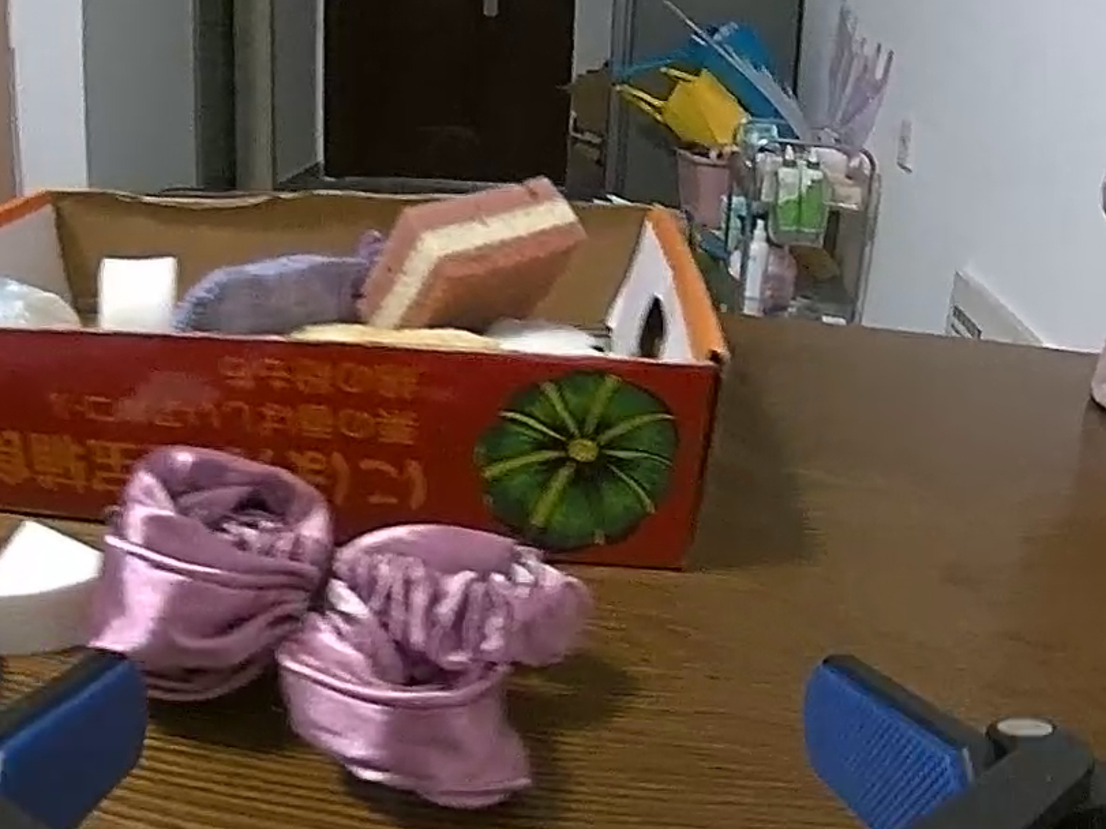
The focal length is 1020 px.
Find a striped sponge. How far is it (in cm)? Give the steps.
Pixel: (476, 265)
Edges: (365, 284), (585, 239)
Apparent size = sqrt((585 - 365)**2 + (284 - 239)**2) = 225 px
True size ~ 8.3 cm
Depth = focal length * true size / apparent size = 1020 * 8.3 / 225 = 37.6 cm
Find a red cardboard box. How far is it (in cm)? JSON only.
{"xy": [295, 394], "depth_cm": 29.6}
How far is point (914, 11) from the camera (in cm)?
161.2
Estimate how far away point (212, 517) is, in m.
0.235
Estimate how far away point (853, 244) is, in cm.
188.7
